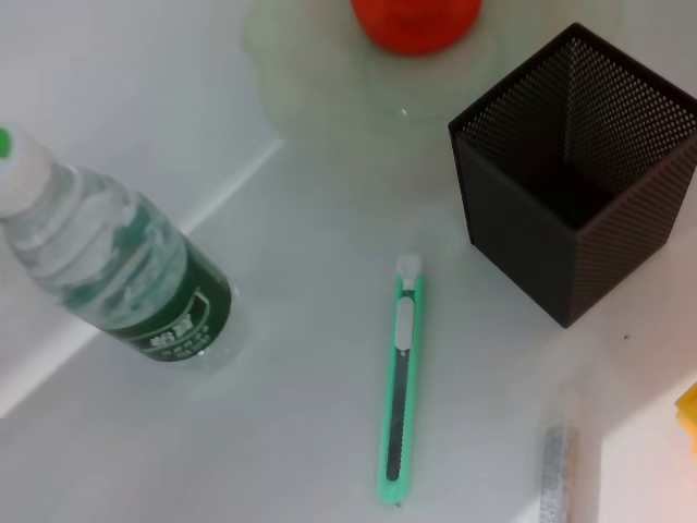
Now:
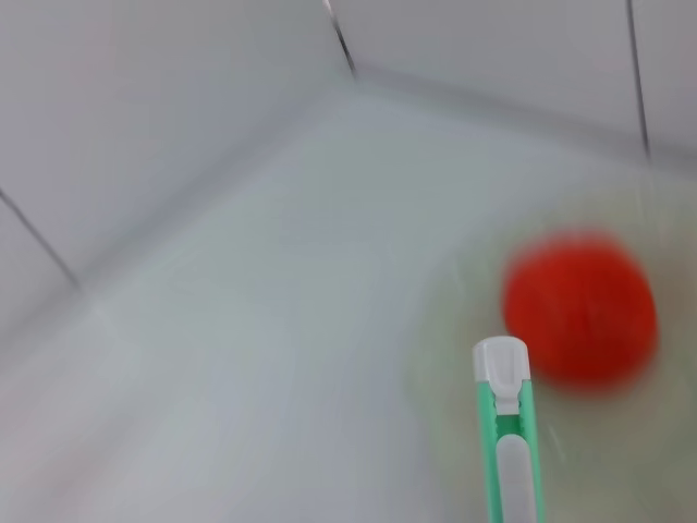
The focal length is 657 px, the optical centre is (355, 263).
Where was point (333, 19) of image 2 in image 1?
out of view
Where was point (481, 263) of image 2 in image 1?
out of view
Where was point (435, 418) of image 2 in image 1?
[288, 116]
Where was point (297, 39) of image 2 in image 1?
out of view
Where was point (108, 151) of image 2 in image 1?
out of view
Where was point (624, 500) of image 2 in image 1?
[429, 181]
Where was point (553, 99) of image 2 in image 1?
out of view
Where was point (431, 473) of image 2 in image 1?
[280, 161]
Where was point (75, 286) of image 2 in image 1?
out of view
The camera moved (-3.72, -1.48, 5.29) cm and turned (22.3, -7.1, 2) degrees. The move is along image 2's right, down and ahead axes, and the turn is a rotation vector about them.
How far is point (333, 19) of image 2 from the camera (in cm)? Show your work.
Match in image 1: out of view, so can't triangulate
Estimated depth ≈ 79.1 cm
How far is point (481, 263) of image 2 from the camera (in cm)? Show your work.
Match in image 1: out of view, so can't triangulate
Estimated depth ≈ 46.7 cm
